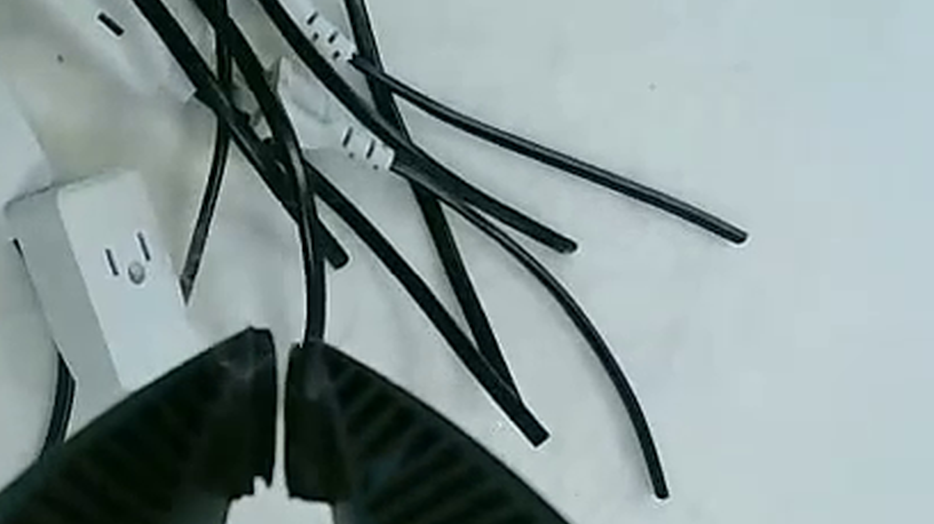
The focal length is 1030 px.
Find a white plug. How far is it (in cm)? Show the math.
Location: (92, 243)
Edge pixels: (46, 314), (175, 273)
Size in pixels = √((175 - 46)² + (314 - 273)²) = 135 px
Real size ≈ 3.1 cm
Depth = focal length · real size / size in pixels = 1030 · 3.1 / 135 = 23.7 cm
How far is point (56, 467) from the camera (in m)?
0.104
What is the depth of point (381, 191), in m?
0.277
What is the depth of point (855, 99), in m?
0.316
